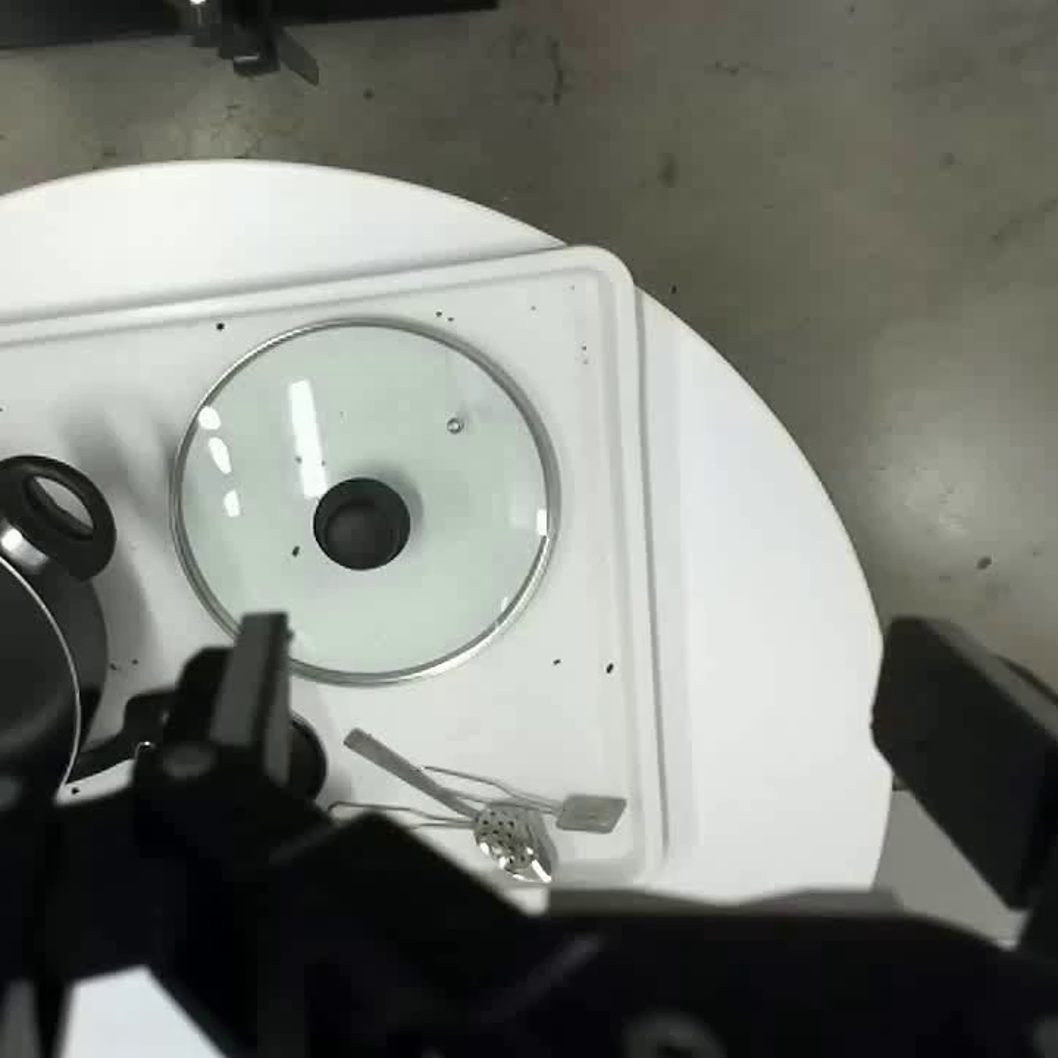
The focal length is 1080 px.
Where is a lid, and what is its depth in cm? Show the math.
Pixel: (365, 490)
Edges: (174, 501), (557, 501)
Apparent size = 557 − 174 = 383 px
Real size ≈ 24.6 cm
Distance = focal length × real size ÷ apparent size = 1080 × 24.6 ÷ 383 = 69.4 cm
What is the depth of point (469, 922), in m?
0.087
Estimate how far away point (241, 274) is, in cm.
65.1
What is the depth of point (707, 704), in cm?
71.8
